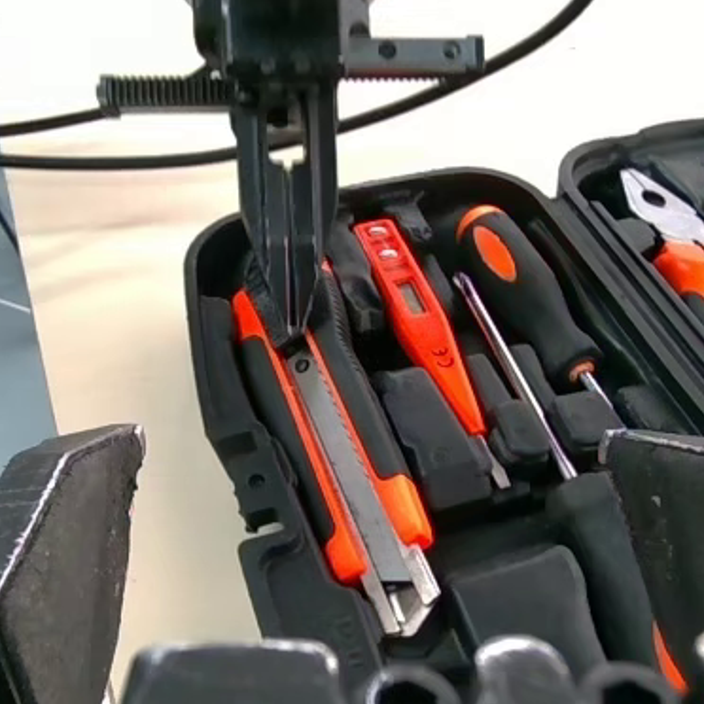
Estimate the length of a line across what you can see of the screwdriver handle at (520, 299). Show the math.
True size ≈ 2.3 cm
Edges: (501, 315), (553, 274)
Size in the image = sqrt((553 - 501)^2 + (315 - 274)^2) = 66 px
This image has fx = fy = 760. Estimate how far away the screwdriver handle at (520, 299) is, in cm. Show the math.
Distance from the camera = focal length * true size / size in the image = 760 * 2.3 / 66 = 26.5 cm
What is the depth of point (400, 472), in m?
0.212
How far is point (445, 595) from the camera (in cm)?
19.8
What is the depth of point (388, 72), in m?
0.218
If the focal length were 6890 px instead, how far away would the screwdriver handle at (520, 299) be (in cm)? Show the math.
Distance from the camera = focal length * true size / size in the image = 6890 * 2.3 / 66 = 240.1 cm
